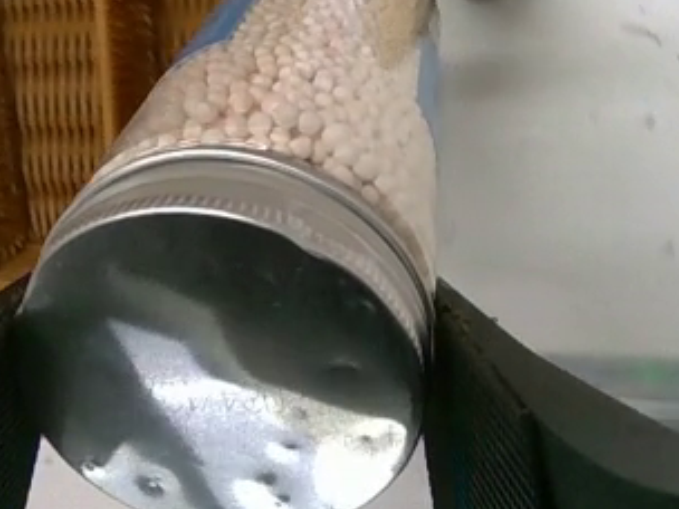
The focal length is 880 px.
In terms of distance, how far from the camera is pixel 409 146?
0.462 ft

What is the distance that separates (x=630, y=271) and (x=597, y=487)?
0.336 meters

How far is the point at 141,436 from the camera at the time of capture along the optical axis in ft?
0.401

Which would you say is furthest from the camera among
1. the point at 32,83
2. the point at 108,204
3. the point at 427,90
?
the point at 32,83

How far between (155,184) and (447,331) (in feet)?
0.147

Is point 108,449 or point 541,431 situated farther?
point 108,449

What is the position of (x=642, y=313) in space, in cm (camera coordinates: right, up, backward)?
(13.1, -2.5, -39.3)

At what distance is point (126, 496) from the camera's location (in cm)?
12.7

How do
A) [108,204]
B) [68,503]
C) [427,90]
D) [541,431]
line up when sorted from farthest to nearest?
[68,503] > [427,90] > [108,204] > [541,431]

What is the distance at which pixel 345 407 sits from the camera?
0.117 metres

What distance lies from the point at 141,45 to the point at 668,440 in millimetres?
324

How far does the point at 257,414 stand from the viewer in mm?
119

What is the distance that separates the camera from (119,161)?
0.397 feet

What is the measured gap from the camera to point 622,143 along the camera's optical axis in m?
0.371

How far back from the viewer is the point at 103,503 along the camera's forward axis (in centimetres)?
48.6

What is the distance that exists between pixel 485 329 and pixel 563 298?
29.0 cm

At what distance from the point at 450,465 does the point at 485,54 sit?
0.276 meters

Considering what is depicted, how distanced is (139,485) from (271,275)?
0.040m

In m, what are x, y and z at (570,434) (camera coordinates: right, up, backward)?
(0.021, -0.017, -0.084)

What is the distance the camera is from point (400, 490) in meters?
0.442

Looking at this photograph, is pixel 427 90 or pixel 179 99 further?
pixel 427 90

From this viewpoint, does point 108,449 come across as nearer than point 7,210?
Yes

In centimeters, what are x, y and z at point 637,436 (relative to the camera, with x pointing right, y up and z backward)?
(2.8, -1.7, -8.5)
